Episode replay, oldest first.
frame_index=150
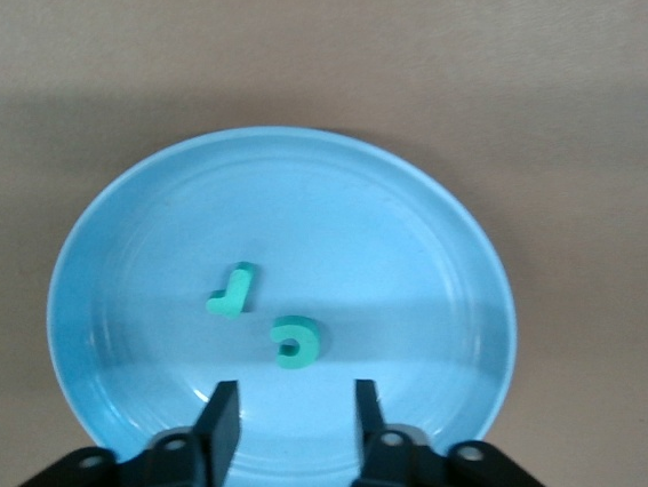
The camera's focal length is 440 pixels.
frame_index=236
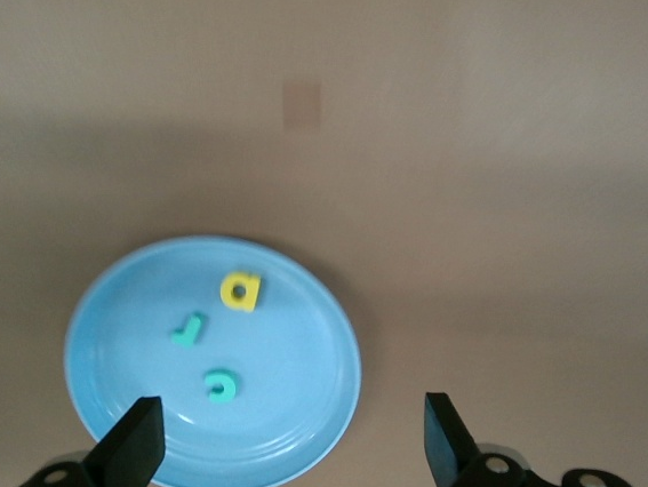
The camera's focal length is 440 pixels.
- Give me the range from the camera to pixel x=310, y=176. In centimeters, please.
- 29.0 cm from the camera.
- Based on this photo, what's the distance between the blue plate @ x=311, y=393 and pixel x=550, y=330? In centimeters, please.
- Approximately 18.3 cm.
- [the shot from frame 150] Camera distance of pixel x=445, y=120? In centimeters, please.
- It's roughly 17.7 cm from the lens.
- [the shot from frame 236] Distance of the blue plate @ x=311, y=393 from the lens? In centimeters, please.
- Roughly 32.6 cm from the viewpoint.
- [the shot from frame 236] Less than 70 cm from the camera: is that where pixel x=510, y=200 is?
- Yes
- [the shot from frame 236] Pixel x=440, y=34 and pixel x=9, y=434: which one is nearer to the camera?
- It looks like pixel x=440, y=34 is nearer.
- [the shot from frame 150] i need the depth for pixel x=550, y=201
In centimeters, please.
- Around 18.9 cm.
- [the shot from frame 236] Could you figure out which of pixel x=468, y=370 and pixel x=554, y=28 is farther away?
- Pixel x=468, y=370, I'd say.
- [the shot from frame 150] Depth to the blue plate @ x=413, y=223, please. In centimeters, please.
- 18.5 cm, roughly.
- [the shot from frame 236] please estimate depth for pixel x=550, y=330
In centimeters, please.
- Somewhere near 32.8 cm.
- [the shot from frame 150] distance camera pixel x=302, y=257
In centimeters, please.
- The camera is 19.5 cm from pixel x=302, y=257.
